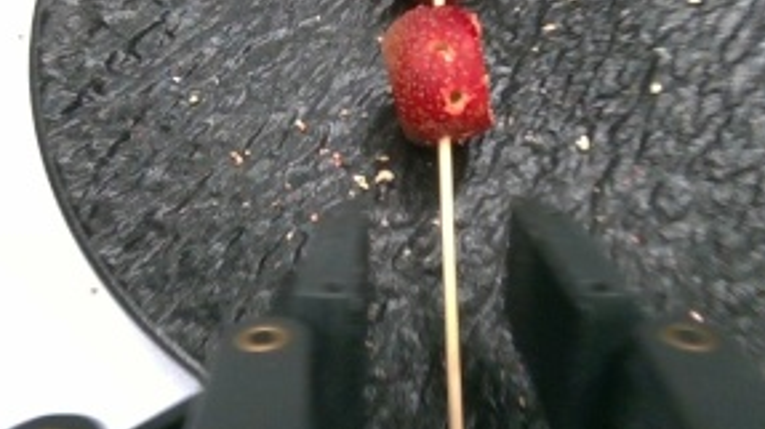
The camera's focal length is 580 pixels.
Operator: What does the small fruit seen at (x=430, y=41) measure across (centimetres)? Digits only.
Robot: 1.6
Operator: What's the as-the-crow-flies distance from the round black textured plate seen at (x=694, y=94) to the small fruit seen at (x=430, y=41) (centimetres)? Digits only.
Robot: 9.0
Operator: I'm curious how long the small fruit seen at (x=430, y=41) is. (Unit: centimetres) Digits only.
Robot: 2.4
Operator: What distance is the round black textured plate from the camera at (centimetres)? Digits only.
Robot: 15.1
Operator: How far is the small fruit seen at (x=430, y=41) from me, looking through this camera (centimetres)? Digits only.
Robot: 10.0
